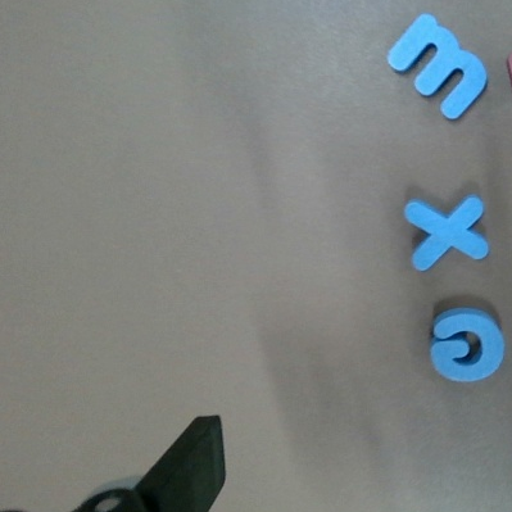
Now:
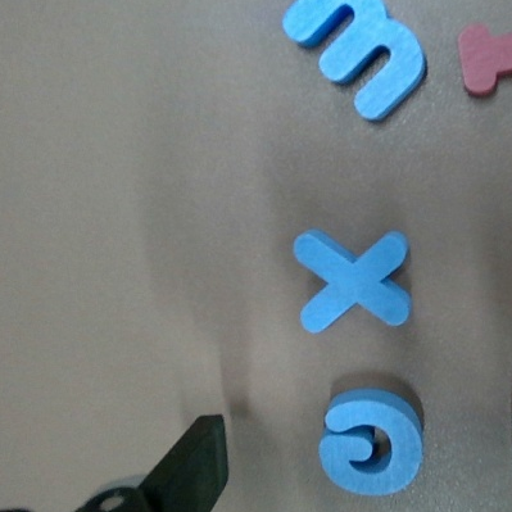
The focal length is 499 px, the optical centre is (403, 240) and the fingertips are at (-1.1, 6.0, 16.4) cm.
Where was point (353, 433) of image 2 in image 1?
[454, 338]
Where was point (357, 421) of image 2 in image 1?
[457, 329]
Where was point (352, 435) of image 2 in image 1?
[454, 340]
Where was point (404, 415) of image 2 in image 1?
[489, 322]
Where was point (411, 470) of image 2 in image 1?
[496, 360]
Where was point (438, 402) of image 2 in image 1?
[511, 312]
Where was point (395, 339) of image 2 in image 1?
[479, 269]
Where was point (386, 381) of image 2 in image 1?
[475, 300]
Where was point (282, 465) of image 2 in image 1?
[404, 368]
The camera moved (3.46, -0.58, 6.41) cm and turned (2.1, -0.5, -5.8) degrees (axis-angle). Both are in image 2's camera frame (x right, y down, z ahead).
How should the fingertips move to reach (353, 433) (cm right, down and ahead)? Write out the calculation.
Same point in image 1: (454, 338)
Lens distortion: small
Corrected for the turn = (454, 338) rotated by (-2.1, 0.5, 5.8) degrees = (448, 362)
Disparity in x = 448 - 353 = 95 px
Pixels from centre = 448 - 403 = 45 px
Depth = (focal length × move right - pixels from centre × move ahead) / disparity = (499 × 3.46 - 45 × 6.41) / 95 = (1726.54 - 288.45) / 95 = 1438.09 / 95 = 15.1 cm
Right of the camera = (x - centre x) × depth / focal length = (353 - 403) × 15.1 / 499 = -1.5 cm
Down from the camera = (y - centre y) × depth / focal length = (433 - 240) × 15.1 / 499 = 5.8 cm
From the fingertips = (right, down, depth) - fingertips = (-1.5, 5.8, 15.1) - (-1.1, 6.0, 16.4) = (-0.4, -0.2, -1.3) cm
Would closing now pinch that exact spot? yes
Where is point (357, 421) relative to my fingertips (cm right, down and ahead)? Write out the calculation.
Same point in image 1: (457, 329)
Lens distortion: small
Corrected for the turn = (457, 329) rotated by (-2.1, 0.5, 5.8) degrees = (452, 353)
Disparity in x = 452 - 357 = 95 px
Pixels from centre = 452 - 403 = 49 px
Depth = (focal length × move right - pixels from centre × move ahead) / disparity = (499 × 3.46 - 49 × 6.41) / 95 = (1726.54 - 314.09) / 95 = 1412.45 / 95 = 14.9 cm
Right of the camera = (x - centre x) × depth / focal length = (357 - 403) × 14.9 / 499 = -1.4 cm
Down from the camera = (y - centre y) × depth / focal length = (421 - 240) × 14.9 / 499 = 5.4 cm
From the fingertips = (right, down, depth) - fingertips = (-1.4, 5.4, 14.9) - (-1.1, 6.0, 16.4) = (-0.3, -0.6, -1.5) cm
Would closing now pinch that exact spot? yes
